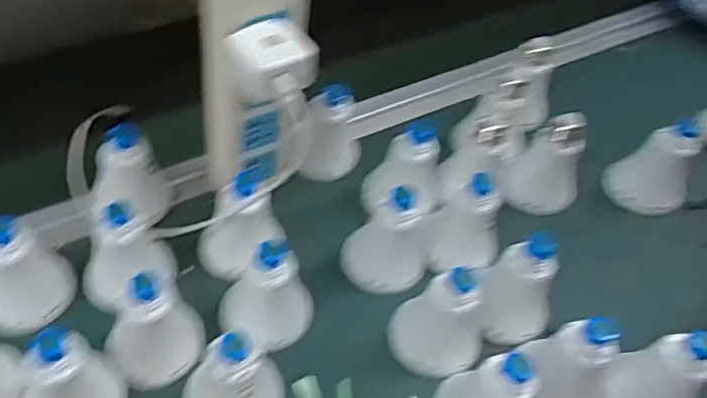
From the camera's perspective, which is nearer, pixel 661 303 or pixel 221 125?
pixel 221 125

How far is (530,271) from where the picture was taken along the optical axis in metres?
0.473

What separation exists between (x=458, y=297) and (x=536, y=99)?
30.8cm

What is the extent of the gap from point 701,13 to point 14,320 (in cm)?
89.4

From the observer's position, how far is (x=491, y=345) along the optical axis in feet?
1.628

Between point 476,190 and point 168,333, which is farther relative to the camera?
point 476,190

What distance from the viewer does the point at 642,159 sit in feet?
2.007

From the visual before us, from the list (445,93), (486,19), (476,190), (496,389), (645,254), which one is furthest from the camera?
(486,19)

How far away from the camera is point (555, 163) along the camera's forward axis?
60.7 cm

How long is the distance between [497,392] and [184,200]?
0.980 feet

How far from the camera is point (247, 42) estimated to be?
380 mm

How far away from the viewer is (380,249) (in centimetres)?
50.6

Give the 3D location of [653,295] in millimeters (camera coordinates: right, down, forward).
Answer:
(315, 101, 698)

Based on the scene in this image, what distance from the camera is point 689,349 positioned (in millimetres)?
437

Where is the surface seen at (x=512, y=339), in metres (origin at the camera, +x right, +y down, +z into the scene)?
(0.121, 0.108, 0.501)

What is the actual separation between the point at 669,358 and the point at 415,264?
0.190 metres

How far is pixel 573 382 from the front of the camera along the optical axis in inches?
18.10

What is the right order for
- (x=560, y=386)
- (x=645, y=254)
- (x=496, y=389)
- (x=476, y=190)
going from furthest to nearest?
(x=645, y=254) > (x=476, y=190) > (x=560, y=386) > (x=496, y=389)

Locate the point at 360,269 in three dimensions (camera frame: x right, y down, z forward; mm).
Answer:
(4, 57, 515)

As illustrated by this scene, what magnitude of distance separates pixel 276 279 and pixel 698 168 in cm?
56.3

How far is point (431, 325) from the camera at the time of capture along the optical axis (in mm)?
456

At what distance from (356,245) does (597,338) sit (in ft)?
0.610

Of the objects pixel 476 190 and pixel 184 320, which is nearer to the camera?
pixel 184 320
